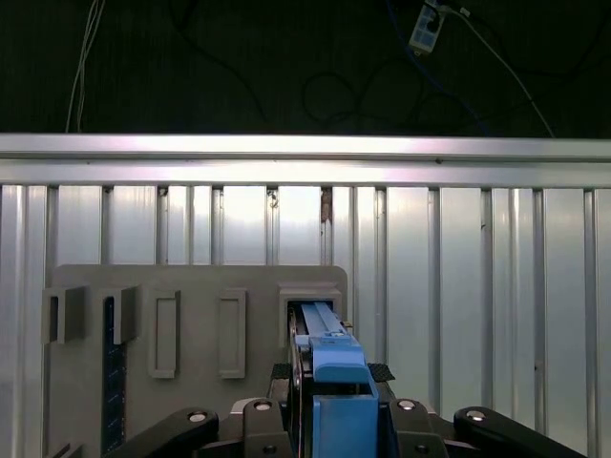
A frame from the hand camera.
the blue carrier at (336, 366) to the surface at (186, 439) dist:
4.7 cm
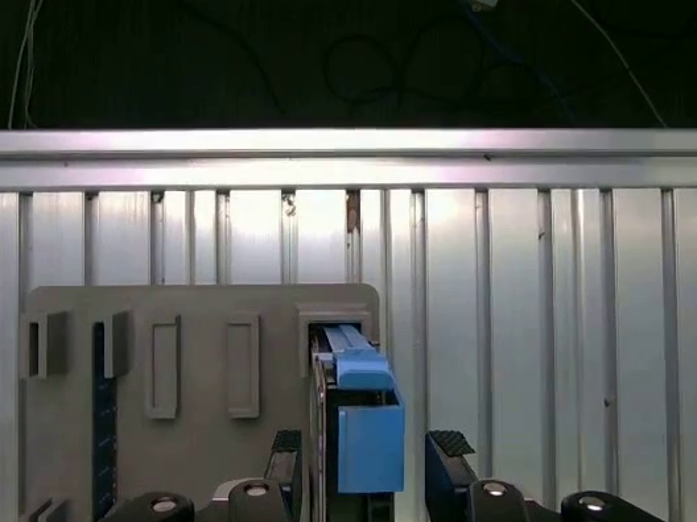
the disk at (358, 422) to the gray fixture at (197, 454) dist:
18.2 cm
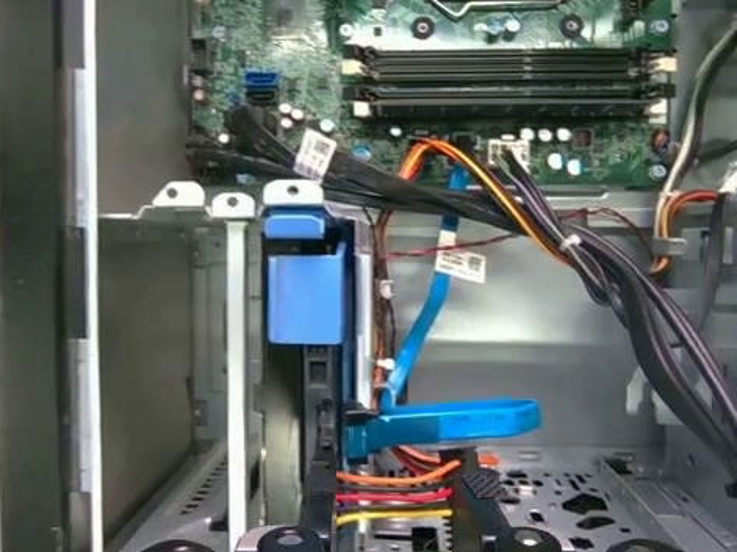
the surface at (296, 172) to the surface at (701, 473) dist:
23.3 cm
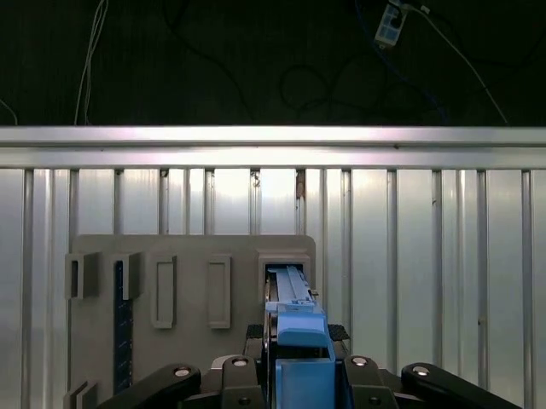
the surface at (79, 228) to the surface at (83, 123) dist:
99.8 cm
